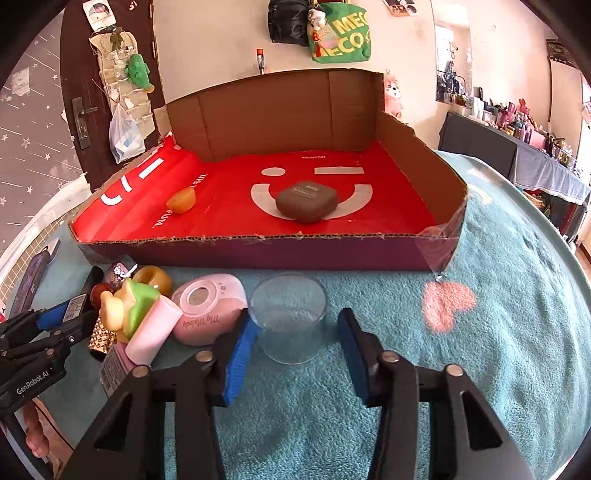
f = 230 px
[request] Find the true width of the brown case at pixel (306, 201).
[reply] Roughly 5.8 centimetres.
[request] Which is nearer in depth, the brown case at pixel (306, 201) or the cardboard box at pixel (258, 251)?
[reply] The cardboard box.
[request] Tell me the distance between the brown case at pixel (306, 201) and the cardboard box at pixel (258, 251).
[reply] Roughly 7.5 centimetres.
